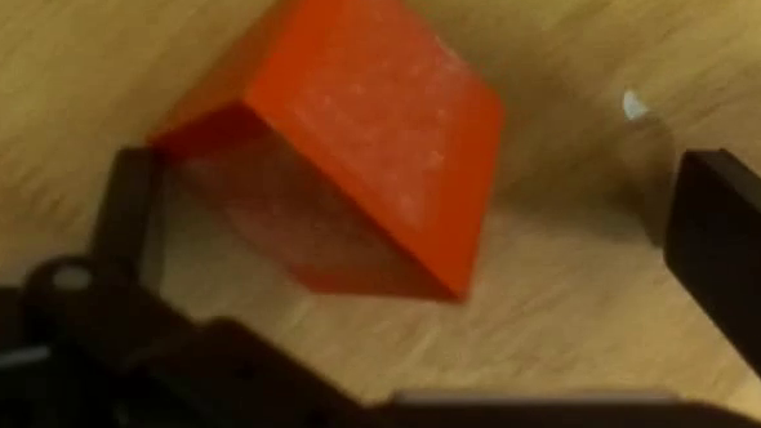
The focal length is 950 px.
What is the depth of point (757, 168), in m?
0.162
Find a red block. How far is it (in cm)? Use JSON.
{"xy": [330, 136], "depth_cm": 12.7}
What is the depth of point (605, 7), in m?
0.155
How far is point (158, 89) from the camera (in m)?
0.155
